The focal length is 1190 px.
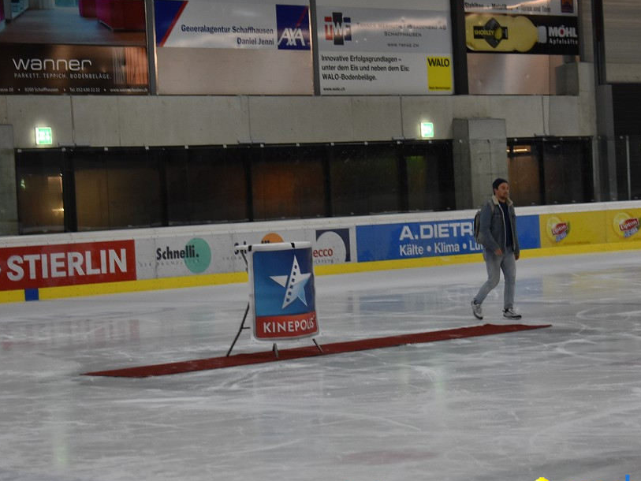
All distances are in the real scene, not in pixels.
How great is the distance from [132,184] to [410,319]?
35.5 ft

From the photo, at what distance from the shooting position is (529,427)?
7818 millimetres

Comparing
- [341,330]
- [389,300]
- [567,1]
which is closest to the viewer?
[341,330]

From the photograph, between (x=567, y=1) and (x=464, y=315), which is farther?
(x=567, y=1)

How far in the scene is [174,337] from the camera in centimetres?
1474

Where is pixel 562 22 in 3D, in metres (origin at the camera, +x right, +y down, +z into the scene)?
(6.69, -6.03, 32.97)

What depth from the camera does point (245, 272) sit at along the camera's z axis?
24664 millimetres

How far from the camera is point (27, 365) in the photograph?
1258cm

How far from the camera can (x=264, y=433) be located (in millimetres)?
8041

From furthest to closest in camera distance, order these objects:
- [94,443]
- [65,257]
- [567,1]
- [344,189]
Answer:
[567,1] → [344,189] → [65,257] → [94,443]

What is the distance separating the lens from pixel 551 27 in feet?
108

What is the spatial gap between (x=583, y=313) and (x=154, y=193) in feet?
39.0

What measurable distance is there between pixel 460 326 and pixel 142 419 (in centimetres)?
676

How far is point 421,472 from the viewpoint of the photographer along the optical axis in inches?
259

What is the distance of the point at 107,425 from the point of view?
28.2 feet

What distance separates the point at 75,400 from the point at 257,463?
10.9 ft

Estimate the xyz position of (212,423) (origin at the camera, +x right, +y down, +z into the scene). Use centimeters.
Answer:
(-78, 131, 853)

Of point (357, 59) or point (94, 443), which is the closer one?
point (94, 443)

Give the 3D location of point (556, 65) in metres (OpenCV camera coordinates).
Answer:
(6.53, -4.84, 33.04)

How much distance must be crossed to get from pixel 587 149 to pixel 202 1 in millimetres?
10667

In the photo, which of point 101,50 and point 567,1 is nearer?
point 101,50

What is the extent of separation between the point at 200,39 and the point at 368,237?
5992mm

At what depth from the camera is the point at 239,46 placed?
27.8m
